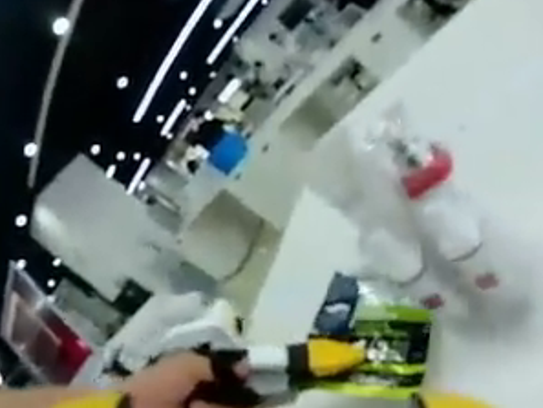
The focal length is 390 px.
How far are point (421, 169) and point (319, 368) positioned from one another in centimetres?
17.3

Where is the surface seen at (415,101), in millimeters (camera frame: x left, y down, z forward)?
(-288, -208, 710)

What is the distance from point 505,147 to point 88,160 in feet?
17.022

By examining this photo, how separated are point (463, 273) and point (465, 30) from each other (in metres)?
0.733

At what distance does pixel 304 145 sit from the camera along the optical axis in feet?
9.206

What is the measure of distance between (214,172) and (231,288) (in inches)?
45.29

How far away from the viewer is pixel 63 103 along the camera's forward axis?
12.292 ft

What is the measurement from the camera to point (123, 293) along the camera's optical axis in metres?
4.448

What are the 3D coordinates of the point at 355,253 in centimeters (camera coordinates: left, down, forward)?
(-11.9, 6.9, 52.9)

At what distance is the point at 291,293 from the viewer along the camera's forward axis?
0.626 meters

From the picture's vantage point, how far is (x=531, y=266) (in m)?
0.252

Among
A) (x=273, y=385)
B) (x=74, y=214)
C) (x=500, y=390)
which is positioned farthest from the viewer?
(x=74, y=214)

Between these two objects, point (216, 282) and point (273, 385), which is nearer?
point (273, 385)

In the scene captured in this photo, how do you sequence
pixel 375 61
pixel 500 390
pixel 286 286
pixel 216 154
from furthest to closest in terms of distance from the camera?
pixel 216 154
pixel 375 61
pixel 286 286
pixel 500 390

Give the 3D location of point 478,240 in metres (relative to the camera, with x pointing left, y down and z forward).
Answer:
(-0.128, 0.021, 0.212)

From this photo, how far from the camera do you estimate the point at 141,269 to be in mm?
4354

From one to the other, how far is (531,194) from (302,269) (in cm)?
41.8

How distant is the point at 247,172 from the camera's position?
298.8cm

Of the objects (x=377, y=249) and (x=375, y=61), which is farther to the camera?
(x=375, y=61)

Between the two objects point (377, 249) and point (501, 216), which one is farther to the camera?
point (501, 216)

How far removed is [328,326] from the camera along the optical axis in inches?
13.56

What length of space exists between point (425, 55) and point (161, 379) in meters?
0.916

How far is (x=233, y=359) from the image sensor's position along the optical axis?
29.6cm
